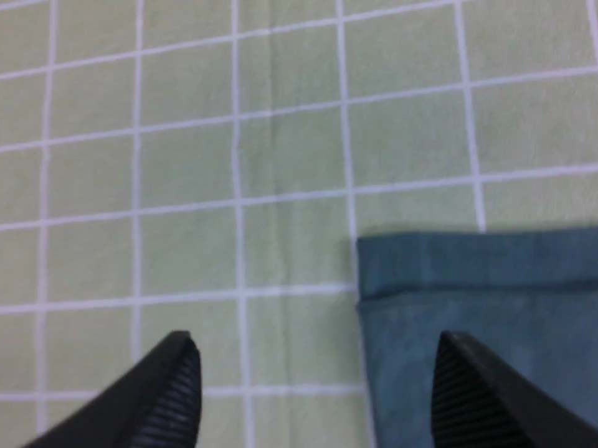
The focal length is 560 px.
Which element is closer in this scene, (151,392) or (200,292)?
(151,392)

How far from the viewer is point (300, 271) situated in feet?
0.72

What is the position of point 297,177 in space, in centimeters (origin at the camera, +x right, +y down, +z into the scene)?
(-0.1, -1.9, 22.7)

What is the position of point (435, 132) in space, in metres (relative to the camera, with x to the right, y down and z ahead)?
(0.052, -0.035, 0.213)

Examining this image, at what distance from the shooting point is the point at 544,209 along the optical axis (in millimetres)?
196

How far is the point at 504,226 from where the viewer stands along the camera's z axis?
19.9 centimetres

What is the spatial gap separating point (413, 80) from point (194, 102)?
0.312ft

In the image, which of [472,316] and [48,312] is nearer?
[472,316]

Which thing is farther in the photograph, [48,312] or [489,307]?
[48,312]

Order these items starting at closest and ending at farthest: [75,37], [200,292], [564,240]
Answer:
[564,240] < [200,292] < [75,37]

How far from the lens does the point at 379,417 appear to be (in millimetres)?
201

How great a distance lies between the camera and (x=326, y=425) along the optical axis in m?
0.21

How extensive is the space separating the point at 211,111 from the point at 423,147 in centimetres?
9.3

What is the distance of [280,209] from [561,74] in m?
0.12

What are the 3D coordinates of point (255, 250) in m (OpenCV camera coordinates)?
(-0.018, 0.011, 0.227)

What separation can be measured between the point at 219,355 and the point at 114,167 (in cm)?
9.8

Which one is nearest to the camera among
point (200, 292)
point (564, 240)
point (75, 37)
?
point (564, 240)

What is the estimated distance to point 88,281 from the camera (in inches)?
9.83

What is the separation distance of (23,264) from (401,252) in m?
0.17

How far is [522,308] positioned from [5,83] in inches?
10.23

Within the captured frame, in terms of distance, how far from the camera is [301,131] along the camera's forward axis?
230 millimetres

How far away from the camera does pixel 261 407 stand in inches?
8.54

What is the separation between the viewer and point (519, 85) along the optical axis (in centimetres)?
20.7
